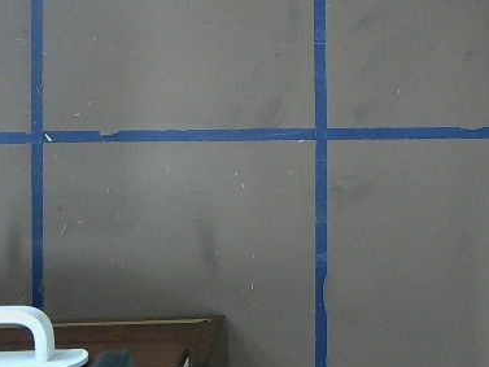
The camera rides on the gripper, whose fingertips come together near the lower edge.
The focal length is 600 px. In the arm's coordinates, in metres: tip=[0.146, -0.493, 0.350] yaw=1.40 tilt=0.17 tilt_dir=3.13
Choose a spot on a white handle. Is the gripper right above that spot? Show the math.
White handle: at (49, 358)
Spot straight below the gripper: (298, 239)
Offset right in the image ≈ -0.164 m
Offset up in the image ≈ -0.062 m
Image right, in the arm's axes = (cos(yaw), sin(yaw)) = (cos(1.40), sin(1.40)) = (0.170, 0.985)
Image up, in the arm's axes = (-sin(yaw), cos(yaw)) = (-0.985, 0.170)
Move = offset right × image right + offset up × image up = -0.164 × (0.170, 0.985) + (-0.062) × (-0.985, 0.170) = (0.033, -0.172) m
New position = tip + move = (0.146, -0.493) + (0.033, -0.172) = (0.179, -0.665) m
Distance to move = √(0.033² + (-0.172)²) = 0.175 m
Lined up (within 0.02 m)? 0.175 ≥ 0.02, so no
